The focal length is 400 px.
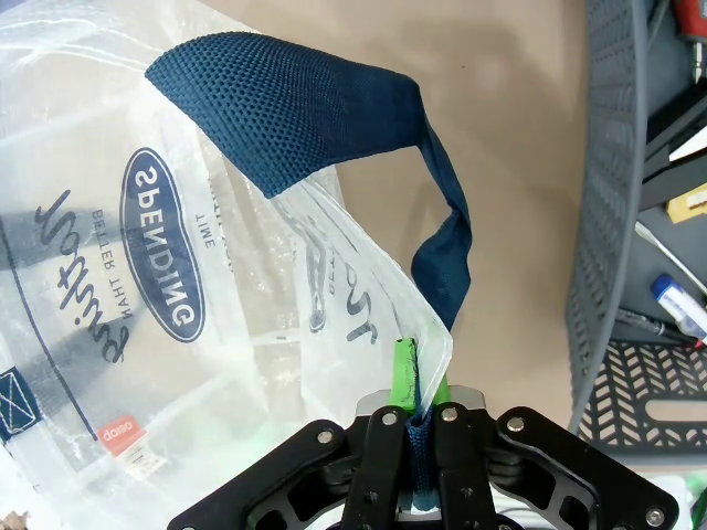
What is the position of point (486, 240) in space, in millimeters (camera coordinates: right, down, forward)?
(102, -27, 284)

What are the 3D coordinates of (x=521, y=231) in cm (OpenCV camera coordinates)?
(12.5, -3.3, 27.1)

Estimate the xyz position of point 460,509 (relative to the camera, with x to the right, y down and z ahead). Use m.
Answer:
(0.022, 0.046, 0.068)

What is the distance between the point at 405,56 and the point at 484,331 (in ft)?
0.719

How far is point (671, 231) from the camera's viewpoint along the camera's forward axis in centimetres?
22.2

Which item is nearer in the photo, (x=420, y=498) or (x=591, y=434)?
(x=420, y=498)

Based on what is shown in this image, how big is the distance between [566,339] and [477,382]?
8.5 centimetres

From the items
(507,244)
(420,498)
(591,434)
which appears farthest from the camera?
(507,244)

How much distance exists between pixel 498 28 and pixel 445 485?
274 mm

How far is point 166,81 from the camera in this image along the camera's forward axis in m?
0.082

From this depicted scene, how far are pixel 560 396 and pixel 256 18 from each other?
0.415 meters

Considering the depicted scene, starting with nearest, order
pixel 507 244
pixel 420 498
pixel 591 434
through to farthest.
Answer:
1. pixel 420 498
2. pixel 591 434
3. pixel 507 244

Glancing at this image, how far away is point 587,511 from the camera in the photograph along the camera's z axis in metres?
0.069

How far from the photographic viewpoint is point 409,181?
0.292m

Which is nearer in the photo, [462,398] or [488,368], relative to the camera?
[462,398]

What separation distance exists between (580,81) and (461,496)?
264mm

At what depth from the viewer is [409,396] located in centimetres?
11.3

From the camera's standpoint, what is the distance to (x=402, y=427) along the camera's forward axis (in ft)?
0.322

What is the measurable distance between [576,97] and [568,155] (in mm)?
41

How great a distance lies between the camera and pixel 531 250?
27.2 centimetres

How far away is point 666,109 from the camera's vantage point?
19.6 centimetres

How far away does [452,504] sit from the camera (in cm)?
7.0

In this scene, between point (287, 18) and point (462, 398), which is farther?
point (287, 18)
